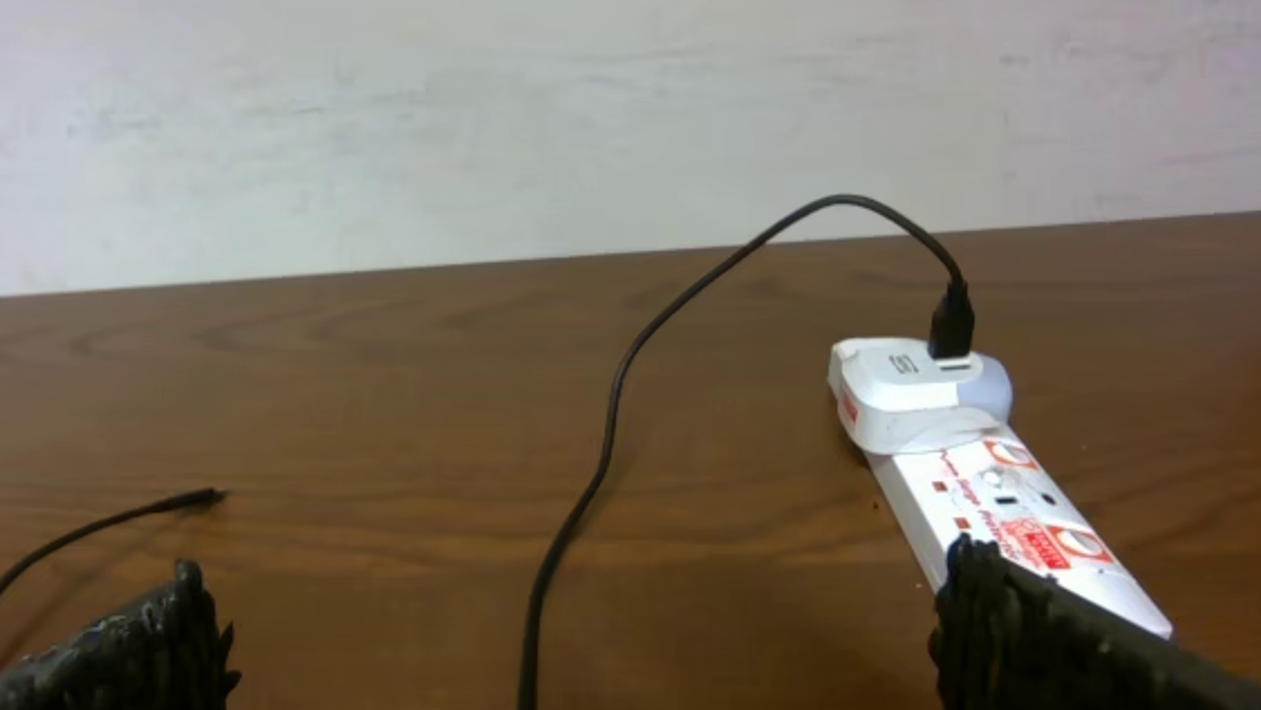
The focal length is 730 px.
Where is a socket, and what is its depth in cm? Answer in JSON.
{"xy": [995, 498], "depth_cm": 29.7}
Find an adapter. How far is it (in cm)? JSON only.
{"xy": [917, 386], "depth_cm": 31.7}
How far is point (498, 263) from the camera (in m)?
0.62
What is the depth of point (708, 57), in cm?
53.3
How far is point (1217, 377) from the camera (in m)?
0.40
